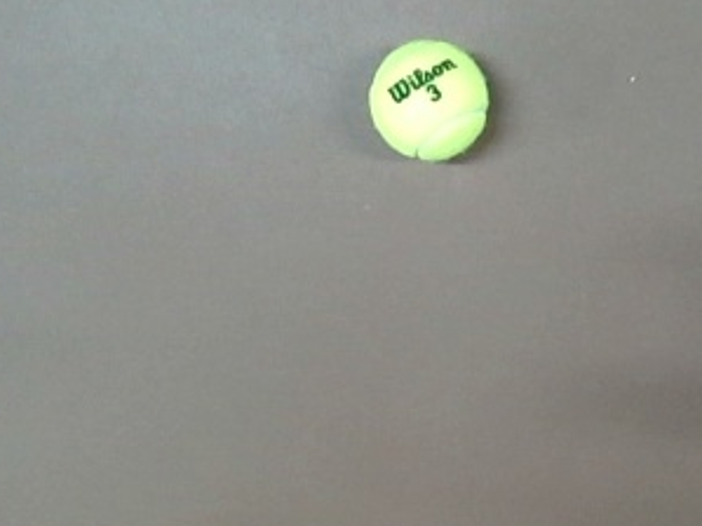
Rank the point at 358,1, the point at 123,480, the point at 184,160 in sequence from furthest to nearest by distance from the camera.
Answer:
1. the point at 123,480
2. the point at 184,160
3. the point at 358,1

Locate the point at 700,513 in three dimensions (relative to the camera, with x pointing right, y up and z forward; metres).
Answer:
(0.236, -0.169, 0.578)

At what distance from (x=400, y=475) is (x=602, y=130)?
0.27m

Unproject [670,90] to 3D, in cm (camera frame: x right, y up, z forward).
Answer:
(19.5, 10.7, 54.5)

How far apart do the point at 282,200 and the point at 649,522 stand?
325mm

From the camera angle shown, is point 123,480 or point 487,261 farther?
point 123,480

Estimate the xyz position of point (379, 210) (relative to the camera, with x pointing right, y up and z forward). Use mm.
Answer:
(19, 33, 592)

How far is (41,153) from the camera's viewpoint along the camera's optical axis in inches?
24.87

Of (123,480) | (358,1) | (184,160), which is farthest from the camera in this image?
(123,480)

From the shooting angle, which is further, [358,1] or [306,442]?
[306,442]

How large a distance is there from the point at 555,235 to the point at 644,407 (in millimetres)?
129

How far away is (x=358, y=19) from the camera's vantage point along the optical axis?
57.8 cm

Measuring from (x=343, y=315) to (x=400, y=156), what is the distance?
0.11 metres

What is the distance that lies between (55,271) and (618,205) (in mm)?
372

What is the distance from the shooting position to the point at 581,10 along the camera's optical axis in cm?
54.9

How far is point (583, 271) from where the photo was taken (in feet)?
1.87

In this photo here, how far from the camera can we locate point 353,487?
0.62 meters

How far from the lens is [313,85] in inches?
23.19

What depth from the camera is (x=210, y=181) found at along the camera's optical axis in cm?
61.2

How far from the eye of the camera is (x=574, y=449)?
0.59m

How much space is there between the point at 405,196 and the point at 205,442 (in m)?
0.22

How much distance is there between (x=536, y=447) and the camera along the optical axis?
59.4 centimetres

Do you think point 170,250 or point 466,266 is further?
point 170,250
